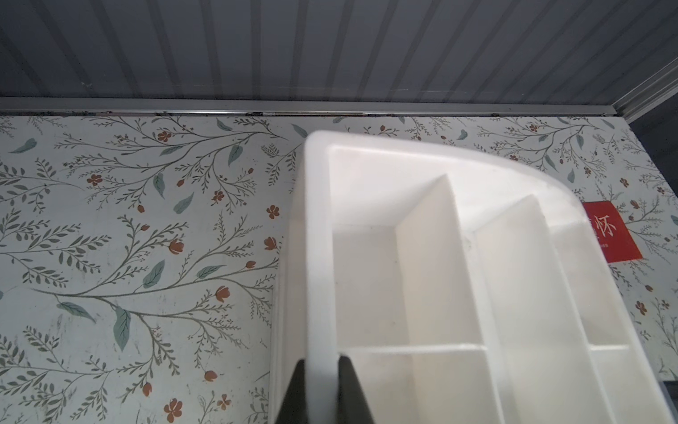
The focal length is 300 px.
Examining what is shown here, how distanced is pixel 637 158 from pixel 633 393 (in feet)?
2.059

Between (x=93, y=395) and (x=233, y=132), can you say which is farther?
(x=233, y=132)

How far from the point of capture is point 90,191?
33.1 centimetres

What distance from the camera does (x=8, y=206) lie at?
0.304 meters

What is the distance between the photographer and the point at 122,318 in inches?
11.58

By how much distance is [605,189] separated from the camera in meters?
0.531

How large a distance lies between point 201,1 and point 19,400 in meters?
0.404

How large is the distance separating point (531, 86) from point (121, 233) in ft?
2.233

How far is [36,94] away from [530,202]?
57.3 cm

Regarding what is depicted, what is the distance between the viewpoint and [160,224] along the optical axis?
0.337 metres

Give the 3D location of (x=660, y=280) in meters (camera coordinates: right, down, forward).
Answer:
(0.477, 0.094, 0.480)

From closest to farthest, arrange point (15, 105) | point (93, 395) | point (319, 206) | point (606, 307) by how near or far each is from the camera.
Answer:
point (319, 206)
point (606, 307)
point (93, 395)
point (15, 105)

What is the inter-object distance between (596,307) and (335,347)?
0.151 meters

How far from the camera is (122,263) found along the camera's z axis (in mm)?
312

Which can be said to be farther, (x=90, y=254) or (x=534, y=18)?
(x=534, y=18)

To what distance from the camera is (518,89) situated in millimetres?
562

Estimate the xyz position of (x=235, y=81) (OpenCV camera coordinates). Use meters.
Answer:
(-0.152, -0.179, 0.423)

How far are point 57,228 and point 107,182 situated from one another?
66 millimetres

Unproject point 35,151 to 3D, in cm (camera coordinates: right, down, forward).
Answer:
(-36.1, -6.7, 33.1)

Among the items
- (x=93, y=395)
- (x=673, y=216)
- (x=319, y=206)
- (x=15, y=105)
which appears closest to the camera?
(x=319, y=206)

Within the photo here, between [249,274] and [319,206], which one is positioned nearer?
[319,206]

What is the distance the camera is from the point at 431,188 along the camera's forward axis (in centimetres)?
16.2

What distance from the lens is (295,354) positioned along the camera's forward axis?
0.341ft
